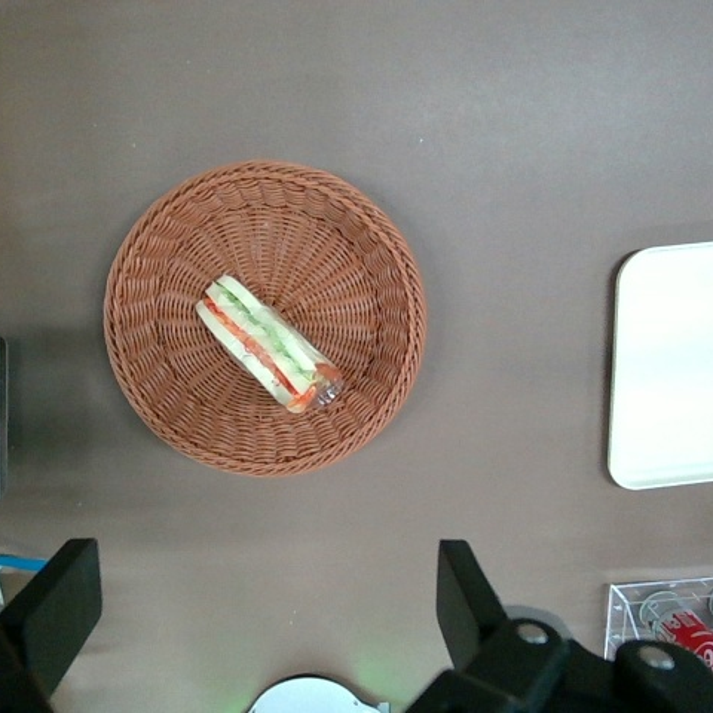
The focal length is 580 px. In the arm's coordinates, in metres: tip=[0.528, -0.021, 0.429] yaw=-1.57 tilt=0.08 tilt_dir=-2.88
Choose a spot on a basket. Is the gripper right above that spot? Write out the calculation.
Basket: pixel (287, 229)
Going straight down, the gripper lands at: (291, 331)
Offset right in the image ≈ -0.003 m
Offset up in the image ≈ 0.085 m
Image right, in the arm's axes = (cos(yaw), sin(yaw)) = (cos(-1.57), sin(-1.57)) = (0.001, -1.000)
Image up, in the arm's axes = (-sin(yaw), cos(yaw)) = (1.000, 0.001)
Move = offset right × image right + offset up × image up = -0.003 × (0.001, -1.000) + 0.085 × (1.000, 0.001) = (0.085, 0.003) m
Goal = tip + move = (0.528, -0.021) + (0.085, 0.003) = (0.613, -0.018) m
Length of the move = √(0.085² + 0.003²) = 0.085 m
Lined up (within 0.02 m)? 0.085 ≥ 0.02, so no
